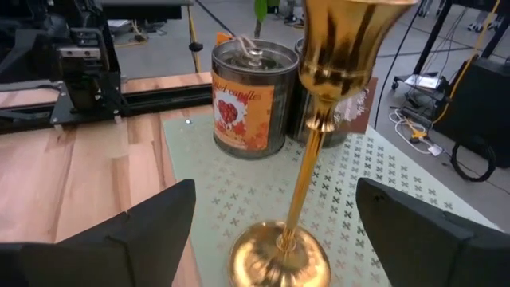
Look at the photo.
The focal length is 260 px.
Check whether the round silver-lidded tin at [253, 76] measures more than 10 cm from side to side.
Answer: no
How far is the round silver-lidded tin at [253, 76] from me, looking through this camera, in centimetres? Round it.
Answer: 20 cm
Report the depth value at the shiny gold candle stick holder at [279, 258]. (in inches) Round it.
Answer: 6 in
